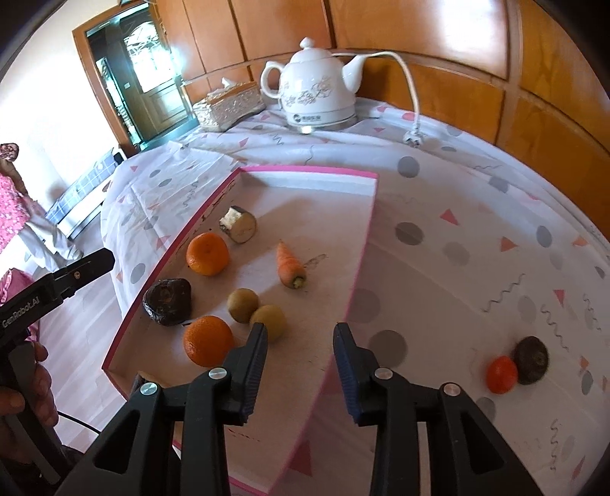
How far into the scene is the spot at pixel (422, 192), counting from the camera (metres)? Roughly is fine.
The spot at pixel (422, 192) sits about 0.24m away.

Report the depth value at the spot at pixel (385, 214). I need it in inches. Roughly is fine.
9in or so.

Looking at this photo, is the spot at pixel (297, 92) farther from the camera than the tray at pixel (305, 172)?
Yes.

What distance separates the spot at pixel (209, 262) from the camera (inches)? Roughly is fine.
It's about 8in away.

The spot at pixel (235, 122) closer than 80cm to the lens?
Yes.

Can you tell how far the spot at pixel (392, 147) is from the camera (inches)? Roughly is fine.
11in or so.

